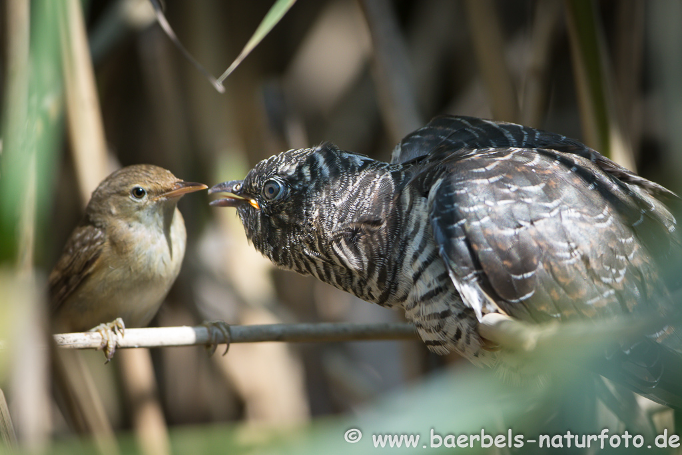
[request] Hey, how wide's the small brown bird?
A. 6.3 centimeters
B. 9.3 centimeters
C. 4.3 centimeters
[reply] C. 4.3 centimeters
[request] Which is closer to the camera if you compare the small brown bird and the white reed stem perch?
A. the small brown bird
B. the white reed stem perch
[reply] B. the white reed stem perch
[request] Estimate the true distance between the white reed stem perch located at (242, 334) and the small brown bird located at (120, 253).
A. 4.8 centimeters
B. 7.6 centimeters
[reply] B. 7.6 centimeters
